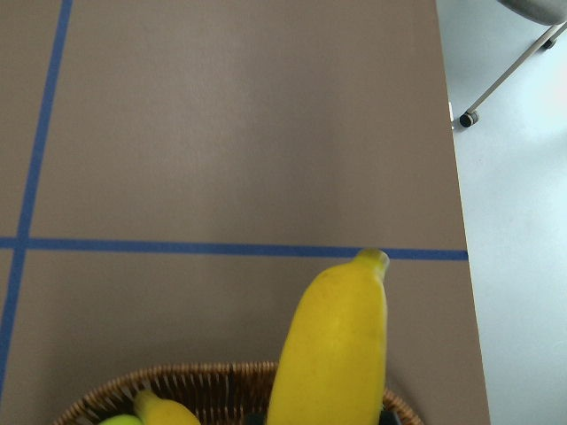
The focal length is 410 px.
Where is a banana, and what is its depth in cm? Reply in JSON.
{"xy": [330, 380], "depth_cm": 12.7}
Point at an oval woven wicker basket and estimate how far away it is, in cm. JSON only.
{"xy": [221, 393], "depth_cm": 31.0}
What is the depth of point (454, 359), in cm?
36.2
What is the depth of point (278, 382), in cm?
13.7
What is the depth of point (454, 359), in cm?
36.2
